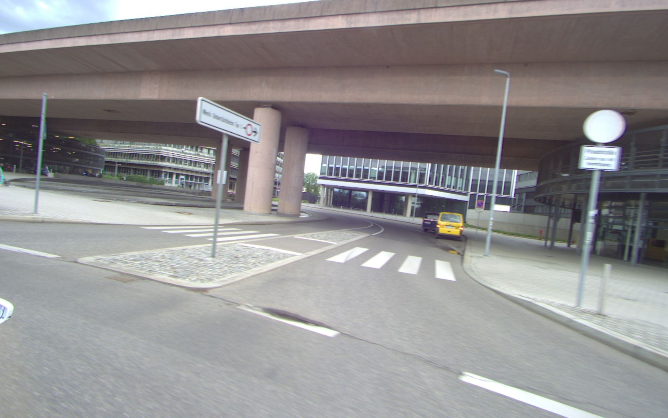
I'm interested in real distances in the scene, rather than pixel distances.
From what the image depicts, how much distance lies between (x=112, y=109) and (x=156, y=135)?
51.7 feet

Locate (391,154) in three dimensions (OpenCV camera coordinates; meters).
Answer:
(6.38, -6.98, 38.78)

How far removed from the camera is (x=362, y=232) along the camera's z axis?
66.9 feet

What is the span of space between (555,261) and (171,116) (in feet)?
110

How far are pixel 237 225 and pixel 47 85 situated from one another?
3136 cm

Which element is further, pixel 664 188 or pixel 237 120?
pixel 664 188

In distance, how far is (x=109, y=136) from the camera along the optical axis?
56.4 m

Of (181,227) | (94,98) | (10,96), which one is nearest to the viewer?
(181,227)

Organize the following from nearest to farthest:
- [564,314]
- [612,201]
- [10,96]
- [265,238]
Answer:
[564,314] < [265,238] < [612,201] < [10,96]

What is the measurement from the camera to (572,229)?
35.7 m

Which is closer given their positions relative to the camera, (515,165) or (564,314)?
(564,314)

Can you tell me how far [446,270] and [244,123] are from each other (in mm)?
7194

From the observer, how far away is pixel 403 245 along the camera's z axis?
16600 millimetres

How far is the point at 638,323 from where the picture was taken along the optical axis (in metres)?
6.05

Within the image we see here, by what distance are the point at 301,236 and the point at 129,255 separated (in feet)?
25.5

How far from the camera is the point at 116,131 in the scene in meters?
51.9

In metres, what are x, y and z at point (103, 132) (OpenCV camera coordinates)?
(-35.85, -12.75, 53.08)

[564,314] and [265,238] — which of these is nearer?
[564,314]

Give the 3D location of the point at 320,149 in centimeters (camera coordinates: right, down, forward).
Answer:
(-184, -808, 4201)

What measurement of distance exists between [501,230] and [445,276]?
44744 millimetres

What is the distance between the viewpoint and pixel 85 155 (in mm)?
63893

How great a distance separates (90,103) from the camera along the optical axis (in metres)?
32.4

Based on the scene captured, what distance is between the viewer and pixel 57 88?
32.9m
